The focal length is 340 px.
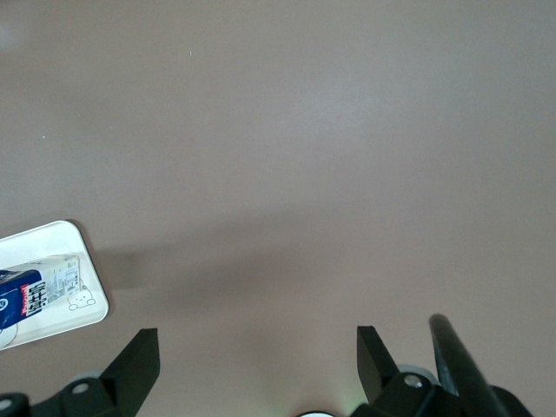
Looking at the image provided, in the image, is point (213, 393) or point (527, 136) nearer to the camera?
point (527, 136)

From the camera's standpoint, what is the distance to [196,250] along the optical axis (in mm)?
658

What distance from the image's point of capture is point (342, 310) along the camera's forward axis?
26.13 inches

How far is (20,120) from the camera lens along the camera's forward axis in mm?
634

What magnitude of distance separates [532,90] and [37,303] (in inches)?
36.29

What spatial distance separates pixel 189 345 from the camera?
690 millimetres

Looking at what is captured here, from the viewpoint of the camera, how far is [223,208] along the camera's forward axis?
643 mm

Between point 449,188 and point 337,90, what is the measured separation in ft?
0.90

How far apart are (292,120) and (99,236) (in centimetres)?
44.0

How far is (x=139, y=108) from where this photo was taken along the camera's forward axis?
0.62 metres

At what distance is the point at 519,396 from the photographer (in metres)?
0.68

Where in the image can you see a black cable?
(460, 366)

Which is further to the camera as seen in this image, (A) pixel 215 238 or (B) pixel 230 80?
(A) pixel 215 238

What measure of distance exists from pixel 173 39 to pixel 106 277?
1.564ft

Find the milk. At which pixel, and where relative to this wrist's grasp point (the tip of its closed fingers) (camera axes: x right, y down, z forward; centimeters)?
(35, 291), offset (-38.9, 7.4, 38.0)

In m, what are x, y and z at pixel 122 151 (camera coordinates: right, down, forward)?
(-0.300, -0.111, 0.635)

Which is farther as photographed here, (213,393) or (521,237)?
(213,393)

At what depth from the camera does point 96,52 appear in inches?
23.99

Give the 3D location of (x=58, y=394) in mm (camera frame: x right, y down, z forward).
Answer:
(-68, 57, 102)
